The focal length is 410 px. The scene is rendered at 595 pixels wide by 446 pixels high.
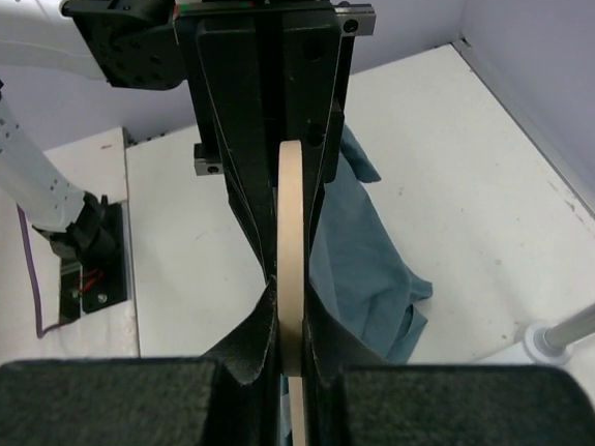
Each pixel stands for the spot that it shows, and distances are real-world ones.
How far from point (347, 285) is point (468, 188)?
0.290 m

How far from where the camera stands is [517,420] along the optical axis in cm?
3.0

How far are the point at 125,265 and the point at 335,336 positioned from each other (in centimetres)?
65.1

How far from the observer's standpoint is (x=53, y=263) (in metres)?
0.695

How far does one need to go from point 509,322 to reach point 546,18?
47.1 cm

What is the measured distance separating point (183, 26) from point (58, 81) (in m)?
0.719

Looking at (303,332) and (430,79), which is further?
(430,79)

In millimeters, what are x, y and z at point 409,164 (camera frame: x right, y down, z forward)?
(192, -101, 701)

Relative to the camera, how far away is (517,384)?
32 millimetres

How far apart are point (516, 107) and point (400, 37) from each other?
10.99 inches

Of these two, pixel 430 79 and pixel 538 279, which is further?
pixel 430 79

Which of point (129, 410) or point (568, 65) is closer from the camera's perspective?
point (129, 410)

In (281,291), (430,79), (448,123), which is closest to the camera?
(281,291)

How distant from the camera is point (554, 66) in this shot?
644 millimetres

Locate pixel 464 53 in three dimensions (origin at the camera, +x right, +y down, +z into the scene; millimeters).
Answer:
(338, -344, 826)

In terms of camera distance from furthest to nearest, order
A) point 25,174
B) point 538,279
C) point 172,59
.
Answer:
point 538,279 > point 25,174 > point 172,59

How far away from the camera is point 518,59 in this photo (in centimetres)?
71.6

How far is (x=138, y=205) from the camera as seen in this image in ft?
2.431

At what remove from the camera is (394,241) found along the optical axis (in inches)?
24.78

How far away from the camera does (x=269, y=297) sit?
121mm

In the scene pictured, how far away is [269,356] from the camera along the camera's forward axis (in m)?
0.081

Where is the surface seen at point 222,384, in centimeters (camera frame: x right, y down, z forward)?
(-0.7, 1.4, 3.6)

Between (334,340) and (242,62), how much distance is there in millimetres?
109
